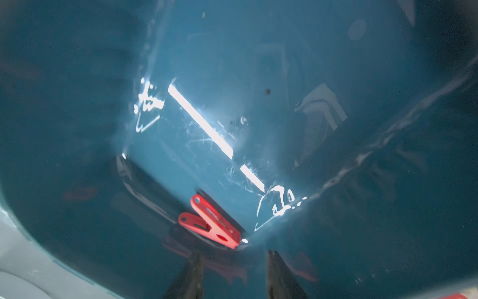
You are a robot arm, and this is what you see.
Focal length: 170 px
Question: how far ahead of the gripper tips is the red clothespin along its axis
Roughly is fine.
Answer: about 38 mm

